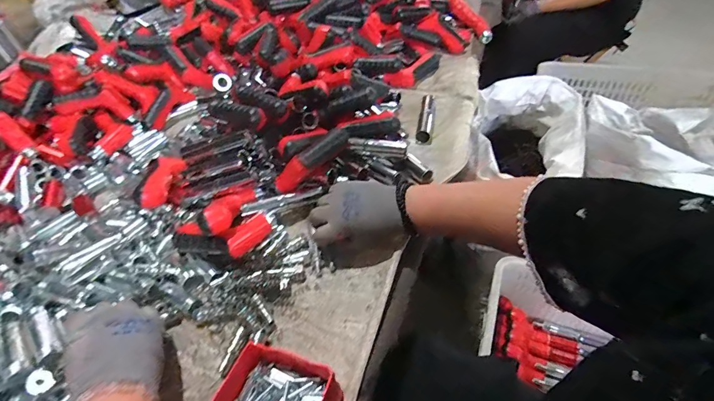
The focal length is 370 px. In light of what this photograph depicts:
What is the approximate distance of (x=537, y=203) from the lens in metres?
0.388

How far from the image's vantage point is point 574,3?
4.443ft

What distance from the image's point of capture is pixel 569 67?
4.555 feet

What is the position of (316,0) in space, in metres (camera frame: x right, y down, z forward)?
(-0.094, -0.460, 0.852)

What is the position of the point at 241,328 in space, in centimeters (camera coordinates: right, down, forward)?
(-14.0, 15.4, 44.7)

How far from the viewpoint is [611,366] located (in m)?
0.262

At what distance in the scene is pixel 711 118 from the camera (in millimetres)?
850

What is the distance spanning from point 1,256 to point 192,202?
25.4 cm

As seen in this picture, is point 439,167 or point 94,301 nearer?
point 94,301

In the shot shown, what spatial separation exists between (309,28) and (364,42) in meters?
0.124

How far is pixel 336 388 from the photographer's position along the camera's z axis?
0.378m

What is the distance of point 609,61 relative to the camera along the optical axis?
150.1cm

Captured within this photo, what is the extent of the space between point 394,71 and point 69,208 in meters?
0.678

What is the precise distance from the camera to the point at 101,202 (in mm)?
667

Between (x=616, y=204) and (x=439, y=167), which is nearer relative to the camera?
(x=616, y=204)

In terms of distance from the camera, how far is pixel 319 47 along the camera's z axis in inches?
31.31

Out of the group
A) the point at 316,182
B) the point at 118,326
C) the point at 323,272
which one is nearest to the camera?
the point at 118,326

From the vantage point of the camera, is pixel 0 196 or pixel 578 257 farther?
pixel 0 196

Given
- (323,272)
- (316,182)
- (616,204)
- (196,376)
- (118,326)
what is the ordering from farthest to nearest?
(316,182) > (323,272) > (196,376) > (118,326) > (616,204)

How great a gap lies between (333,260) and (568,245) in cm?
28.4

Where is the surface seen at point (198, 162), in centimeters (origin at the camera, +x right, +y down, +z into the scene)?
(-25.8, -6.2, 60.3)

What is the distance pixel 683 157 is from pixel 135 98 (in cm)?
109.3

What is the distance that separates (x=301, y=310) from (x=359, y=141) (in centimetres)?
29.7
